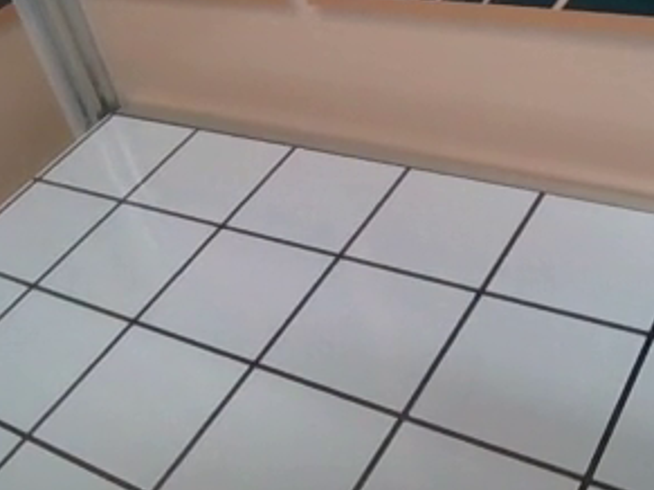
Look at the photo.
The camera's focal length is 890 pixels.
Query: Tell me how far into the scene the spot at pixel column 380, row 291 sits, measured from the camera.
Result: Approximately 55.1 centimetres.
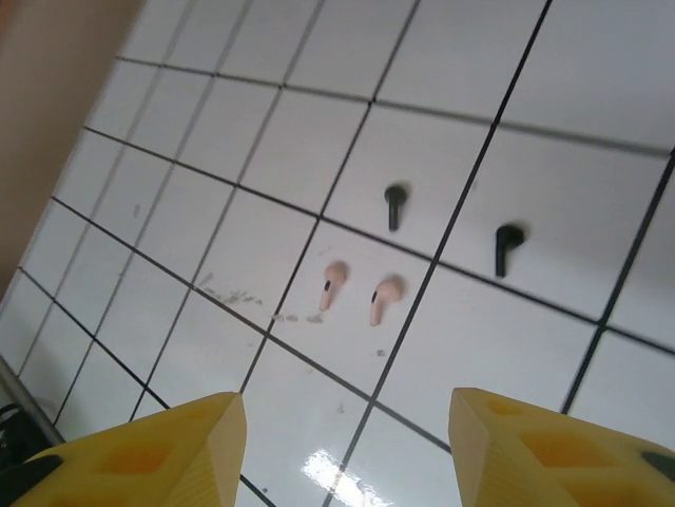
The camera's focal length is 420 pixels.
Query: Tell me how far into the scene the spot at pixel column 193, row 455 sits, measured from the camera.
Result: Approximately 6.5 centimetres.
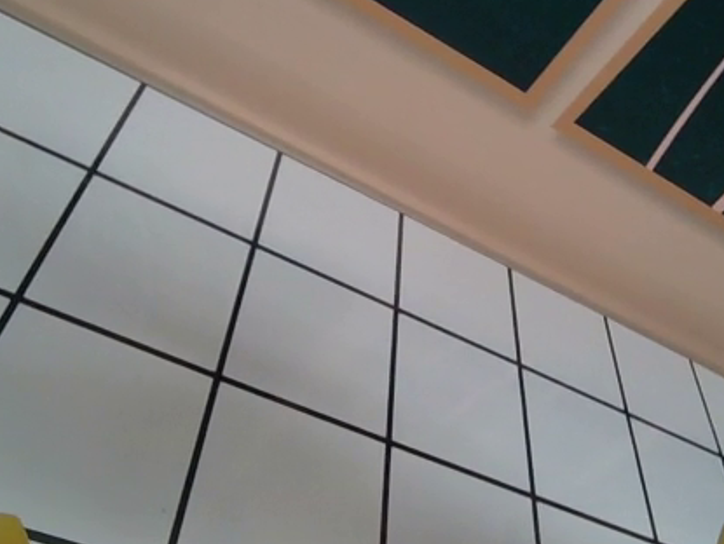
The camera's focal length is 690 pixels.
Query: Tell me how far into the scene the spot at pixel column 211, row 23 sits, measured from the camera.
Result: Approximately 46.7 centimetres.
